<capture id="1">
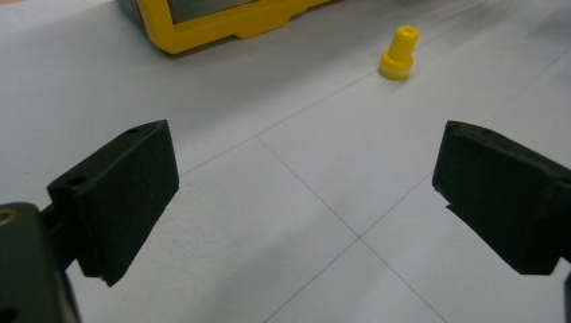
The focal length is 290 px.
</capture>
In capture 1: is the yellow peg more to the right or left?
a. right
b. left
a
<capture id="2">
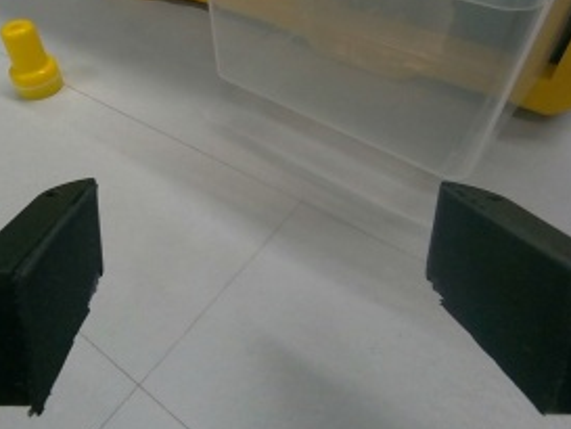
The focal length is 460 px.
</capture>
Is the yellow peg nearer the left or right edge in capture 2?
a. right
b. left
b
